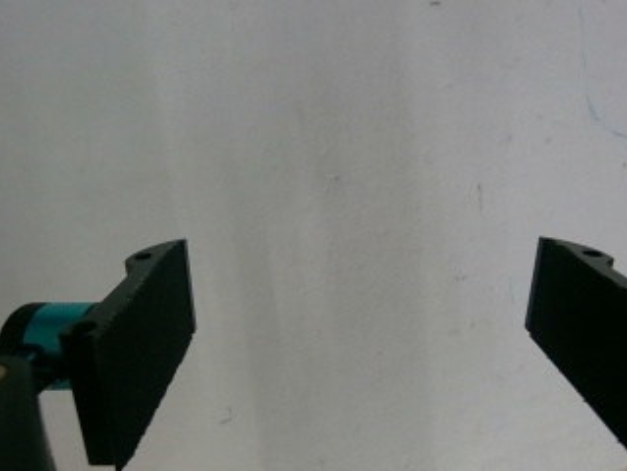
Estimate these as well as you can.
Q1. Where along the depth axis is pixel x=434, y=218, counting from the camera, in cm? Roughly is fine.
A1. 20cm.

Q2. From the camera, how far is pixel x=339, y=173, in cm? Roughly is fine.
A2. 19cm.

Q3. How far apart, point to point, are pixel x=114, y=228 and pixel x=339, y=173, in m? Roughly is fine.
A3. 0.10m.

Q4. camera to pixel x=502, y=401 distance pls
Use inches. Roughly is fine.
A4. 9in.

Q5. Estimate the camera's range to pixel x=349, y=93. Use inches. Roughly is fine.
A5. 7in.

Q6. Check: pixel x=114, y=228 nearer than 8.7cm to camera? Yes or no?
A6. No.

